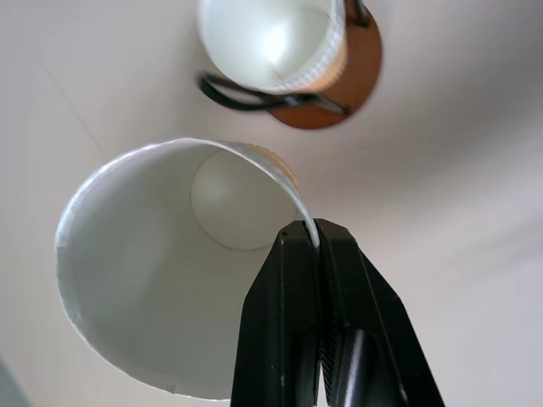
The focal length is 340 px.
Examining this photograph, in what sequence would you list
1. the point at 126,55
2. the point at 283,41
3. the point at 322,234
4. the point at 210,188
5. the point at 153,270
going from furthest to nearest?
the point at 126,55
the point at 283,41
the point at 210,188
the point at 153,270
the point at 322,234

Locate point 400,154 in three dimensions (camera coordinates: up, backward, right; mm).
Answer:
(40, -267, 102)

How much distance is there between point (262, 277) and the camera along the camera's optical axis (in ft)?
0.228

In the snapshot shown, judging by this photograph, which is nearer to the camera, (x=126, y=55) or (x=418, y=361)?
(x=418, y=361)

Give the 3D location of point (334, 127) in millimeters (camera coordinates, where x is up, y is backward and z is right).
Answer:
(64, -277, 52)

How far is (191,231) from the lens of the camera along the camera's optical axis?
163 millimetres

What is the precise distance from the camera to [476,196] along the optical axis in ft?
0.842

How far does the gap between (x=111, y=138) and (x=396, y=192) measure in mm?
291

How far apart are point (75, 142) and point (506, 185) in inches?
16.51

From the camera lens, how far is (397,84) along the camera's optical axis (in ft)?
0.831

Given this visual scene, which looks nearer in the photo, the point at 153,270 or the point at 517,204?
the point at 153,270

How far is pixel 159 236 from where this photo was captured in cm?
14.0

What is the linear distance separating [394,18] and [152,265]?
239 mm

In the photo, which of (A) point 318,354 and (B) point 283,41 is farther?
(B) point 283,41

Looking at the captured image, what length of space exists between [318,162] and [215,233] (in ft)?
0.483

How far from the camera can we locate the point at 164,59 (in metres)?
0.307

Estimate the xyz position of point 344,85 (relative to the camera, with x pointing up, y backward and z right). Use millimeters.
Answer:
(93, -258, 56)

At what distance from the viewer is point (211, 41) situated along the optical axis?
18.5cm

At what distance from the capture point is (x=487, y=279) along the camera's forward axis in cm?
27.0

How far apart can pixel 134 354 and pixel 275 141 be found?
228 millimetres

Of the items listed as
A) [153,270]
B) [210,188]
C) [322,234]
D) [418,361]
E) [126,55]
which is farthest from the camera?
[126,55]

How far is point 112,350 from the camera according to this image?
9.1 cm

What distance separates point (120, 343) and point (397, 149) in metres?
0.240
